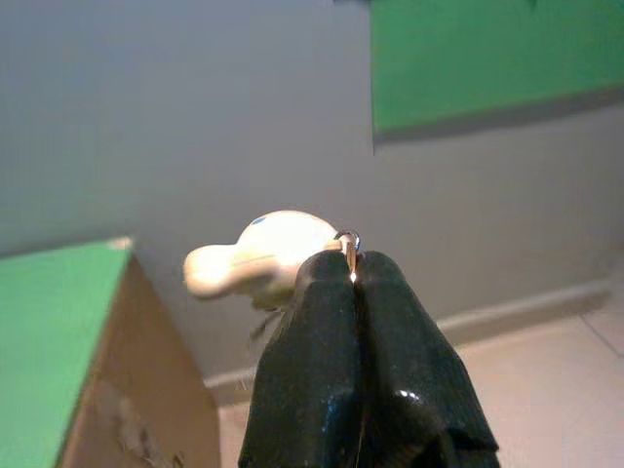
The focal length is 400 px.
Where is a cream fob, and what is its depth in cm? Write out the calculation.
Location: (255, 261)
Edge pixels: (198, 297), (334, 229)
Size in pixels = sqrt((334 - 198)^2 + (297 - 229)^2) = 152 px
Actual size: about 4.2 cm
Distance = focal length * actual size / size in pixels = 400 * 4.2 / 152 = 11.1 cm
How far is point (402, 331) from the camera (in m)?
0.063
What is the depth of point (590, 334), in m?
0.905
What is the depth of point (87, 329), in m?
0.444
